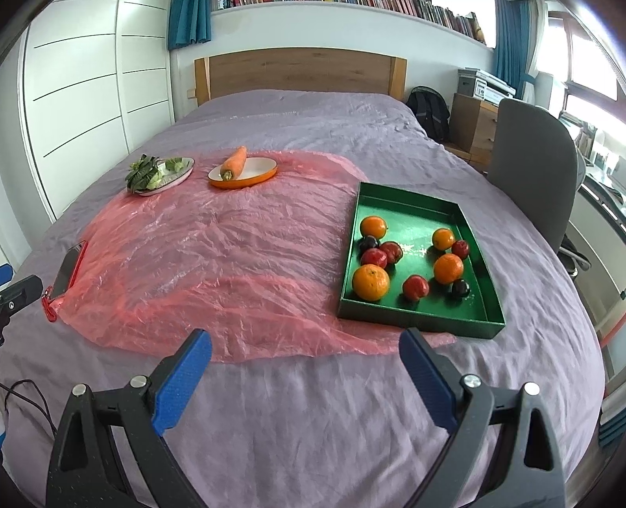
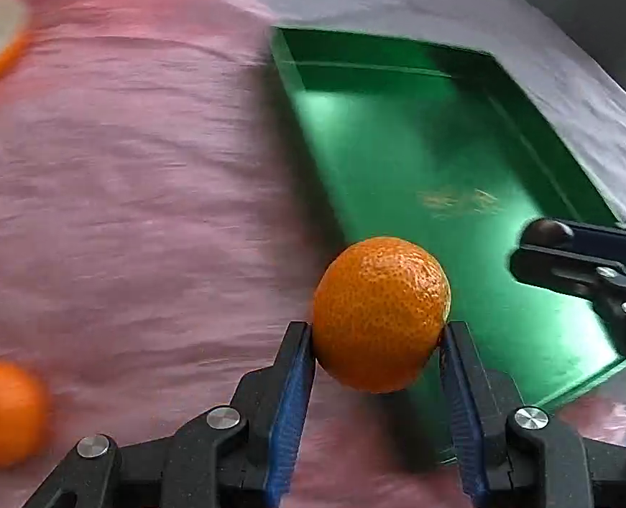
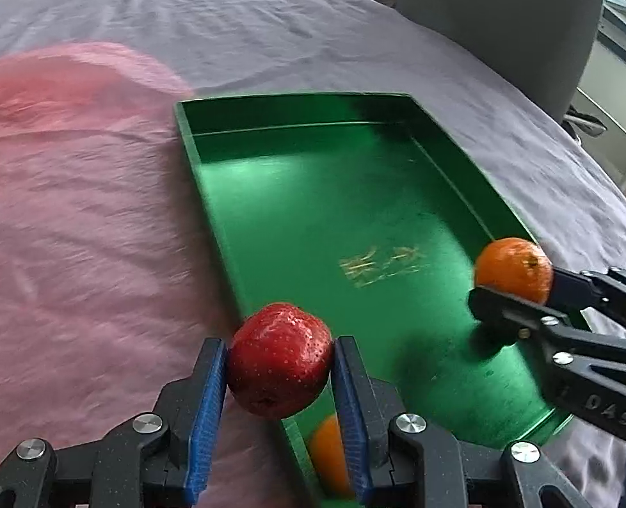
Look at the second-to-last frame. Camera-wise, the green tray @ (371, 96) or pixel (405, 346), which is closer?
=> pixel (405, 346)
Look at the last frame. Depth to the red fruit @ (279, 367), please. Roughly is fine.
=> roughly 11 centimeters
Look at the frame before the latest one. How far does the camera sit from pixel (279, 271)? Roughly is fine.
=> roughly 21 centimeters
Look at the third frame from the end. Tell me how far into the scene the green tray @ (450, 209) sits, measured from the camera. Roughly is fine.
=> roughly 44 centimeters
